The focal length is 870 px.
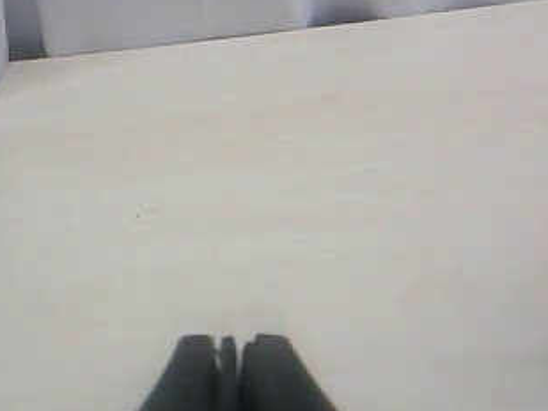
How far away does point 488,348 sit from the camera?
0.363 m

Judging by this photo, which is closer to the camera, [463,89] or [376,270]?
[376,270]

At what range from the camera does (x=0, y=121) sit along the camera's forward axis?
594 millimetres

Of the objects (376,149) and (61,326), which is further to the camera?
(376,149)

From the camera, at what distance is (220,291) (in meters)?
0.412

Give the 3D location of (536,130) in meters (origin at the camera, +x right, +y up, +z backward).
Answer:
(0.150, 0.043, -0.506)

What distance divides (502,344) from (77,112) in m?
0.344

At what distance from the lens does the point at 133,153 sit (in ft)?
1.755

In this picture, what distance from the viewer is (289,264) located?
425 mm

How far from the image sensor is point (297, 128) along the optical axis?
21.28 inches

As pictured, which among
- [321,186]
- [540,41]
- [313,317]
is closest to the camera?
[313,317]

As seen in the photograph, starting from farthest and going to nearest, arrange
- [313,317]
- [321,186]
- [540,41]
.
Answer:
[540,41]
[321,186]
[313,317]

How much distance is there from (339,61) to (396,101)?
0.076 meters

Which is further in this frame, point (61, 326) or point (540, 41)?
point (540, 41)

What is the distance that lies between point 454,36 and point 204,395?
0.568 meters

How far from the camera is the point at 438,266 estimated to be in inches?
16.21

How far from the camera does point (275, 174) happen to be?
1.632 feet

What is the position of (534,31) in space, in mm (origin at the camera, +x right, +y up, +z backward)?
(182, 122, -619)

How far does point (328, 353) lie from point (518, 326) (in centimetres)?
8.0

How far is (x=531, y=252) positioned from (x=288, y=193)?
0.436 feet

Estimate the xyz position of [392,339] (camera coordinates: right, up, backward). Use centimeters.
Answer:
(5.1, -5.7, -37.3)

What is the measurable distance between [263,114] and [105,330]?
0.213 m

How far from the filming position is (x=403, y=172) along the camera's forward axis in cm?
48.3
